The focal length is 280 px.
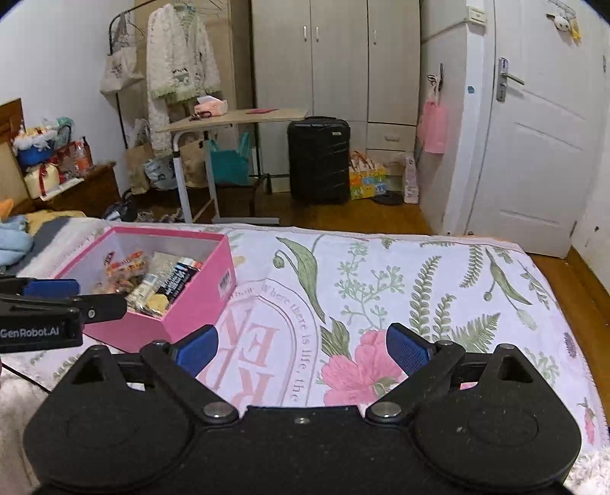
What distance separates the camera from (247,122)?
938 mm

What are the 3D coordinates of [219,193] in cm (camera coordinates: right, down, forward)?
(-51.9, -44.6, 171.9)

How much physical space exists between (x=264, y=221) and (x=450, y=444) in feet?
5.040

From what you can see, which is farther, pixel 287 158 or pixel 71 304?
pixel 287 158

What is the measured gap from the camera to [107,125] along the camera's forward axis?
1402mm

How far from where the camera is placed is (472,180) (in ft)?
3.904

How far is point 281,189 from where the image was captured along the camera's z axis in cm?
193.3

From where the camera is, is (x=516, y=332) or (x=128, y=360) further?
(x=516, y=332)

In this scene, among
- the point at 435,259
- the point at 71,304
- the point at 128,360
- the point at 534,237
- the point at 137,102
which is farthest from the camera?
the point at 137,102

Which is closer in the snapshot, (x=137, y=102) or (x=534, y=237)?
(x=534, y=237)

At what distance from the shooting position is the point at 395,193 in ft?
6.121

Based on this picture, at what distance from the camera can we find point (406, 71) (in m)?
1.423

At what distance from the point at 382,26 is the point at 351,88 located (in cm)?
50.3

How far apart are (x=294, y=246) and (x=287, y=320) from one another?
0.698 feet

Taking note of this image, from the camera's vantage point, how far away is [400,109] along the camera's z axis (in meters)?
1.586

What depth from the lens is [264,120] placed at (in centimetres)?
93.1

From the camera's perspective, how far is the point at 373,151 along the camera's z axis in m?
1.767

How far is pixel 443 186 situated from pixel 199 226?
1.252m

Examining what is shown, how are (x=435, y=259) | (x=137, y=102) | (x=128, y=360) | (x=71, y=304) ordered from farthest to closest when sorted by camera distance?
(x=137, y=102) → (x=435, y=259) → (x=71, y=304) → (x=128, y=360)

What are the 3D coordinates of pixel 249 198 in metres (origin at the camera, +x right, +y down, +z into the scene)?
(-0.331, -0.415, 1.759)

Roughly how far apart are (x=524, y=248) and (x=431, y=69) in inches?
47.57

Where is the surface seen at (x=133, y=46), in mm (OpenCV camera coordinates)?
(-1051, -1363, 1147)

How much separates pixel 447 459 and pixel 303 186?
1760 mm
